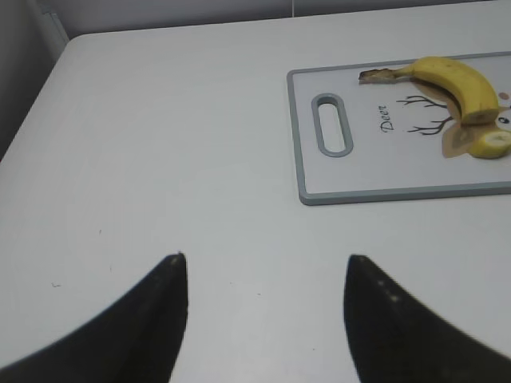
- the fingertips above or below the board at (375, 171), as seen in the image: Below
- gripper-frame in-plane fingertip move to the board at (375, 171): Right 0.123 metres / down 0.068 metres
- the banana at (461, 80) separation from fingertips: 0.438 metres
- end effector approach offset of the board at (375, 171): 0.298 metres
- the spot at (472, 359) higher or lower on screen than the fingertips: Lower
